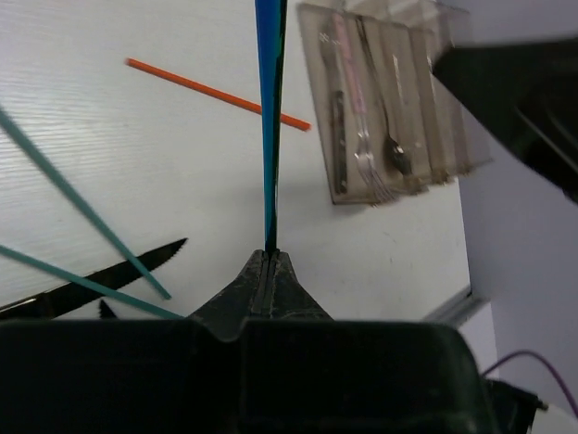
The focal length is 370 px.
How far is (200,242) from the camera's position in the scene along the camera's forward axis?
0.30 m

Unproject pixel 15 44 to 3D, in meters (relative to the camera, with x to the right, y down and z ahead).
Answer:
(-0.172, -0.108, 0.225)

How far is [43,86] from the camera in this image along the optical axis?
234 mm

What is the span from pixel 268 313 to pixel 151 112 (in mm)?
245

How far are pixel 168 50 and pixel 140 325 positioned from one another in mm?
306

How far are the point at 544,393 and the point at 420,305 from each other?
34.9cm

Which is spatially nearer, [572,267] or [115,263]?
[115,263]

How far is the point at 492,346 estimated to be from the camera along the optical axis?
2.262 ft

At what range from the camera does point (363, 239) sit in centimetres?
44.9

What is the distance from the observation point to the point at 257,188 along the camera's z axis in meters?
0.35

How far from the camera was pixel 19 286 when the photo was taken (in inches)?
8.76

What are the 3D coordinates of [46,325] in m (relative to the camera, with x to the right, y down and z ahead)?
(-0.023, 0.010, 0.034)

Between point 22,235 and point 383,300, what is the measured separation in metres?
0.40

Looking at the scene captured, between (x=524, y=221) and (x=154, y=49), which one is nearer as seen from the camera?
(x=154, y=49)

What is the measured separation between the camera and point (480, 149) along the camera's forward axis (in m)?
0.65

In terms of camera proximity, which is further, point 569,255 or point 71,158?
point 569,255

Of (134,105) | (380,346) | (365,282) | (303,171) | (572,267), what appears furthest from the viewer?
(572,267)

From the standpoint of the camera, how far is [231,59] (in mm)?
330

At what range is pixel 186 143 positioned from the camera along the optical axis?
30.0cm

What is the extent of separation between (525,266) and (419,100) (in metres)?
0.35

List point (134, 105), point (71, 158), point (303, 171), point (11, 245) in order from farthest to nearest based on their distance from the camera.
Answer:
point (303, 171) → point (134, 105) → point (71, 158) → point (11, 245)

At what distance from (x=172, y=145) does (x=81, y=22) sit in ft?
0.33

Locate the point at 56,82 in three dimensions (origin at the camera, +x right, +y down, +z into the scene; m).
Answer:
(-0.155, -0.090, 0.239)
